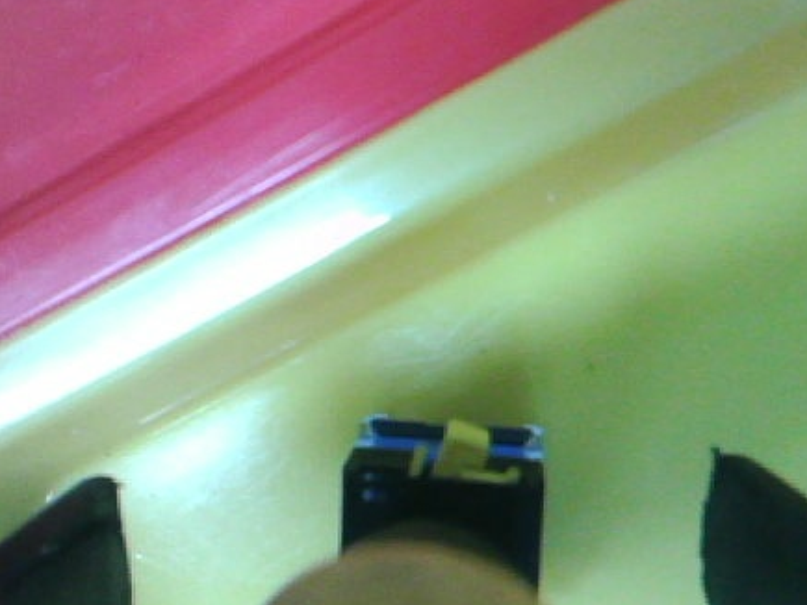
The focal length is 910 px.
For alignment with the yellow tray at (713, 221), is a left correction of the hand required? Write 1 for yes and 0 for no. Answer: 0
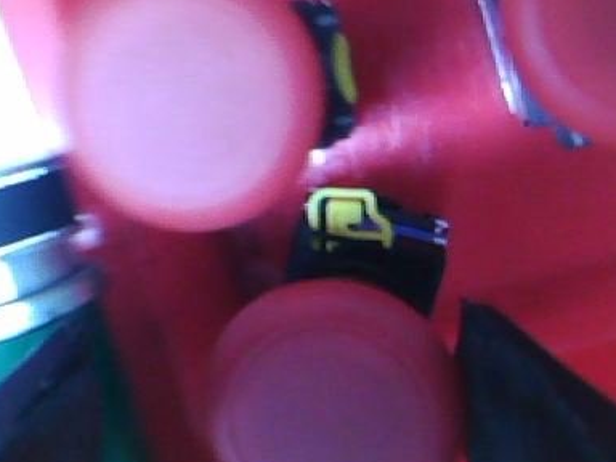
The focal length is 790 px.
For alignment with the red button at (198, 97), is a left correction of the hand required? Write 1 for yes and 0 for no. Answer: 1
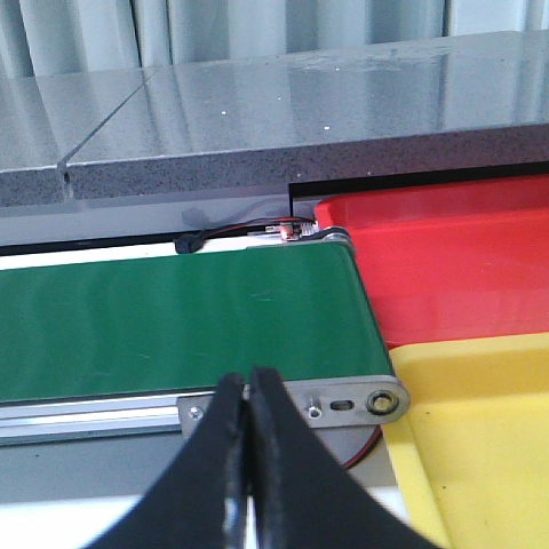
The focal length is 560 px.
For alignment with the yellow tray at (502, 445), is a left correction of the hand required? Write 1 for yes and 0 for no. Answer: 0
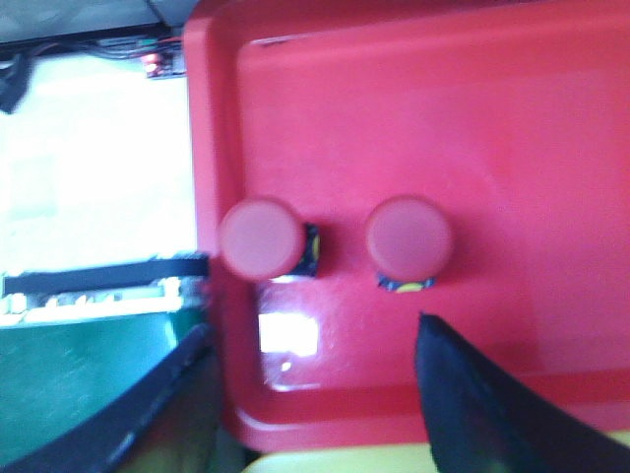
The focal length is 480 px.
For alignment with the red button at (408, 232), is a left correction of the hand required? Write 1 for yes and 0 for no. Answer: 0
